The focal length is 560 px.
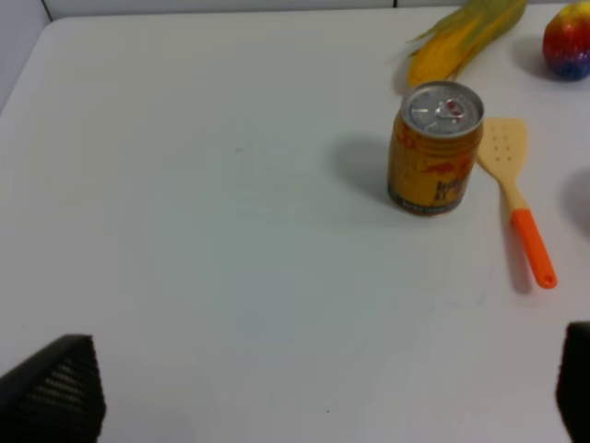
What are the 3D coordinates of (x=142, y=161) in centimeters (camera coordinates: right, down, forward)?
(-13.4, -5.0, 49.9)

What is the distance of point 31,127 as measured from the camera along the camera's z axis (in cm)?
53.4

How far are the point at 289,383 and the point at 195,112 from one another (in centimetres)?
28.6

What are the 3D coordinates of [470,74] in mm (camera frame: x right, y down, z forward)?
(172, -140, 552)

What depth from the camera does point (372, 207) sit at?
1.481ft

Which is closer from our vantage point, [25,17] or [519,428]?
[519,428]

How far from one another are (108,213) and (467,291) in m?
0.29

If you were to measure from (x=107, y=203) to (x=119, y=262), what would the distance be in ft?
0.21

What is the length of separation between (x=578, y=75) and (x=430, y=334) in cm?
31.3

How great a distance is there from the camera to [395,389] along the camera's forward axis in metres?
0.35

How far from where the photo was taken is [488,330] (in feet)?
1.24

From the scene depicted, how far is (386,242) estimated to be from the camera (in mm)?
428

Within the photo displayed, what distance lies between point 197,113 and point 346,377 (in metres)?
0.29

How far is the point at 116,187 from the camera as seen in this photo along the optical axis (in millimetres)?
479

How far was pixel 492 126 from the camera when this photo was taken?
49.4 cm

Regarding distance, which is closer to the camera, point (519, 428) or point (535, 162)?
point (519, 428)

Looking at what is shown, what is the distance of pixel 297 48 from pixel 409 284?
0.31 meters

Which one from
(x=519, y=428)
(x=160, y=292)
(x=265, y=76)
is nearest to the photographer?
(x=519, y=428)

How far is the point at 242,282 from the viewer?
41.2 cm

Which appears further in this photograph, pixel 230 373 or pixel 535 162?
pixel 535 162

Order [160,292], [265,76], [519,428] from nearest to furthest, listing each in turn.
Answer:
[519,428] → [160,292] → [265,76]

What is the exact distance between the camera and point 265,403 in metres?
0.35

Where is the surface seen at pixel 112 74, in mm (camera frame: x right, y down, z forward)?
(-186, -148, 582)
